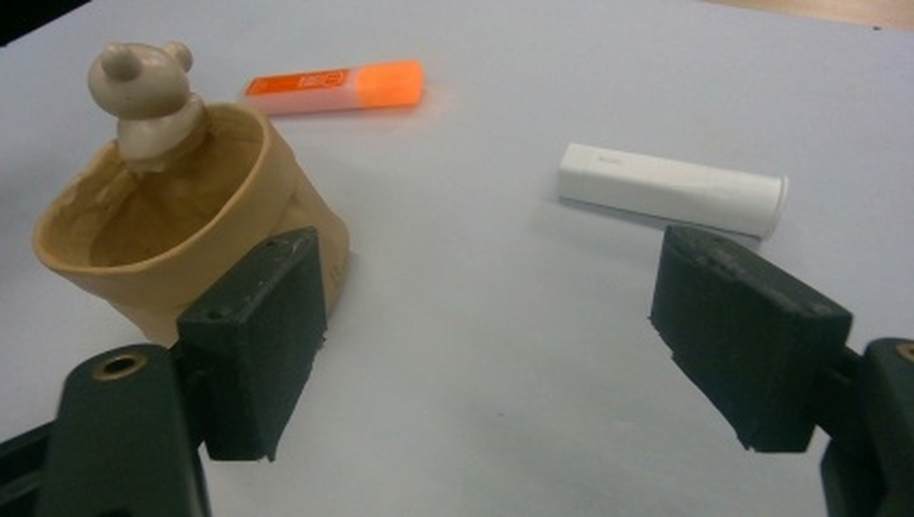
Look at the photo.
Estimate the white capped stick's real width, not how big it looks in the image. Report lengths in centimetres. Answer in JSON.
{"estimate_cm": 2.6}
How far back from the lens is the white capped stick? Report lengths in centimetres. Answer in JSON.
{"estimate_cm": 19.3}
